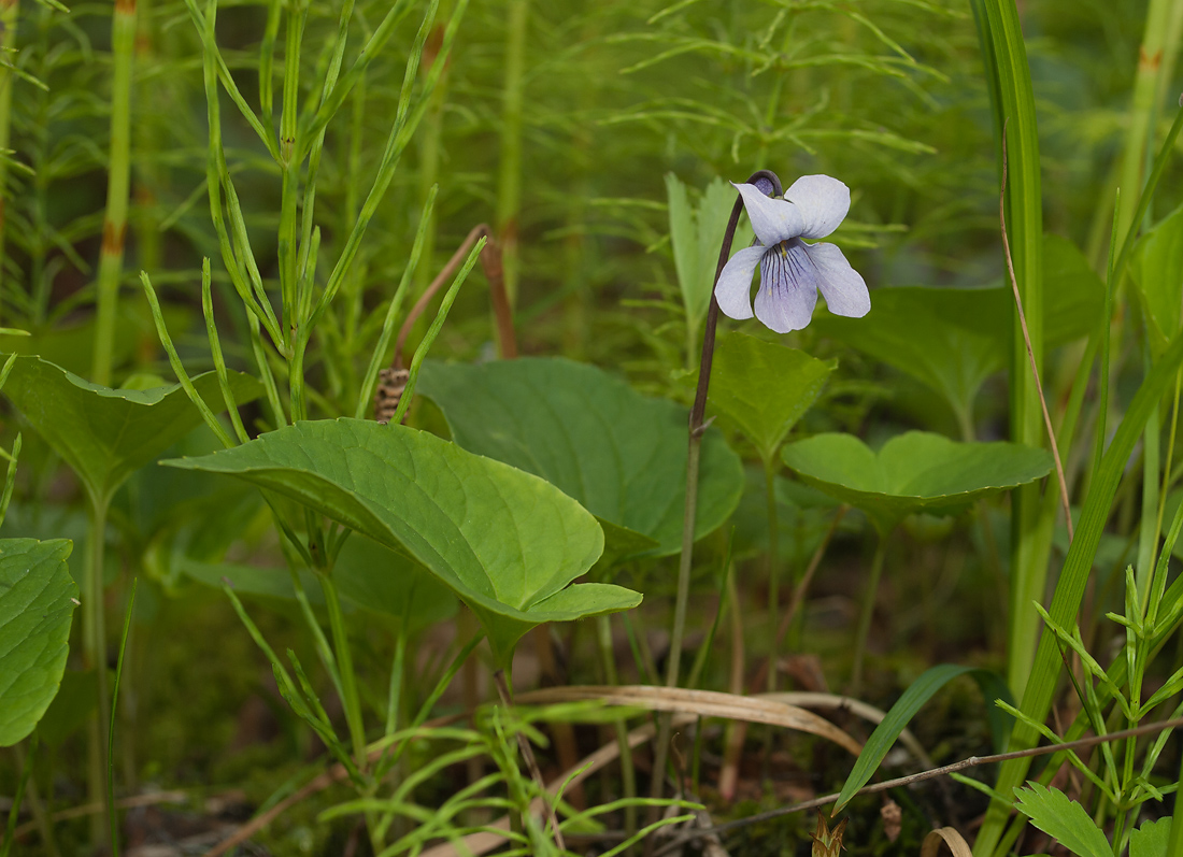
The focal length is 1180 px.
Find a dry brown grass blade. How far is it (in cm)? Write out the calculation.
Pixel: (699, 705)
Edge pixels: (522, 694), (860, 744)
Size in pixels = √((860 - 522)² + (744 - 694)²) = 342 px
Real size ≈ 4.1 cm
Distance = focal length · real size / size in pixels = 1180 · 4.1 / 342 = 14.1 cm
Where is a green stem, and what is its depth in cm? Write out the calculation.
Pixel: (97, 663)
Edge pixels: (95, 500), (97, 841)
Size in pixels = √((97 - 95)² + (841 - 500)²) = 341 px
Real size ≈ 4.7 cm
Distance = focal length · real size / size in pixels = 1180 · 4.7 / 341 = 16.3 cm
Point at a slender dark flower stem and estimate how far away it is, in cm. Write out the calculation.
Pixel: (693, 483)
Edge pixels: (654, 795), (758, 170)
Size in pixels = √((758 - 654)² + (795 - 170)²) = 634 px
Real size ≈ 7.3 cm
Distance = focal length · real size / size in pixels = 1180 · 7.3 / 634 = 13.6 cm
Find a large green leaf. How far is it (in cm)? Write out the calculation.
Pixel: (440, 518)
Edge pixels: (167, 461), (636, 603)
Size in pixels = √((636 - 167)² + (603 - 461)²) = 490 px
Real size ≈ 5.1 cm
Distance = focal length · real size / size in pixels = 1180 · 5.1 / 490 = 12.3 cm
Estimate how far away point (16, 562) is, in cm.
13.1
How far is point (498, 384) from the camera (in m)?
0.166
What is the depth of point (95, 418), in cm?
14.4
